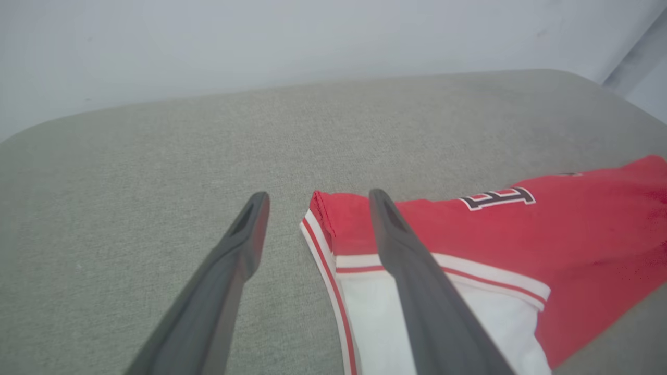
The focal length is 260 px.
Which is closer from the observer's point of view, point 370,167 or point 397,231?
point 397,231

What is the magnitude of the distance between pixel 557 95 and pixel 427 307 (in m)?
0.558

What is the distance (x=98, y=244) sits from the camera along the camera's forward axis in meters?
0.213

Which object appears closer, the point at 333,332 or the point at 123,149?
the point at 333,332

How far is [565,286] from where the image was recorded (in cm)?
20.1

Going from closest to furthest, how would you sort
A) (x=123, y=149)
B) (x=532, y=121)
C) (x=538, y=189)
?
(x=538, y=189), (x=123, y=149), (x=532, y=121)

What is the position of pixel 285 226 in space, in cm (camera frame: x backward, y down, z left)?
(-23.0, 4.3, 4.3)

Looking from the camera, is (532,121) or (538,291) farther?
(532,121)

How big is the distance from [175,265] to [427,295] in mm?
210

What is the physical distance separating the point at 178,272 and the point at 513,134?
0.418 metres

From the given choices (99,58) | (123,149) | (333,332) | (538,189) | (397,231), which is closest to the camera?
(397,231)

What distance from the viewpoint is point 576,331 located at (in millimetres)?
183

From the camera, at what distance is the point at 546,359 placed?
0.169 meters

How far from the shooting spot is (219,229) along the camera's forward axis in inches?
8.83

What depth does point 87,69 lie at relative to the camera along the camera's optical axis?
0.457 metres

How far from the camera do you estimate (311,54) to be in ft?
1.829

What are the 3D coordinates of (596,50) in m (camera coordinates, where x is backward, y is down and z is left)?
(-0.805, -0.427, -0.882)

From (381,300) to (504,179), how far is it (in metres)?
0.203

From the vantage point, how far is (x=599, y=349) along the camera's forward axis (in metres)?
0.185

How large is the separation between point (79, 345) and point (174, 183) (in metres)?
0.146

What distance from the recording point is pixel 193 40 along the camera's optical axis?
47.5 centimetres

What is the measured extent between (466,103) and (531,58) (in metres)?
0.582

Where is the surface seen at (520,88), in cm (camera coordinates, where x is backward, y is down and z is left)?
(-44.1, -15.8, -33.0)
